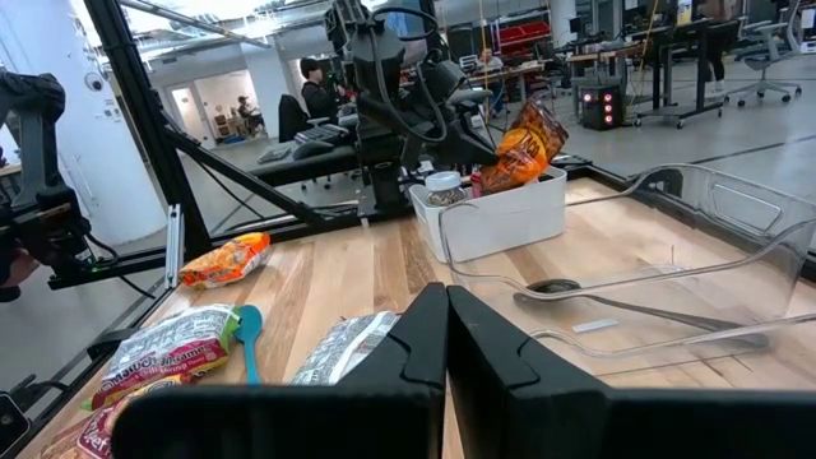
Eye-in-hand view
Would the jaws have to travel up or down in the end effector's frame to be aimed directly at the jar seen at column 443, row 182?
down

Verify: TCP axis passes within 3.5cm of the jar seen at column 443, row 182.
No.

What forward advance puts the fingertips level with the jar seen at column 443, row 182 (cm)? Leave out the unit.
41.4

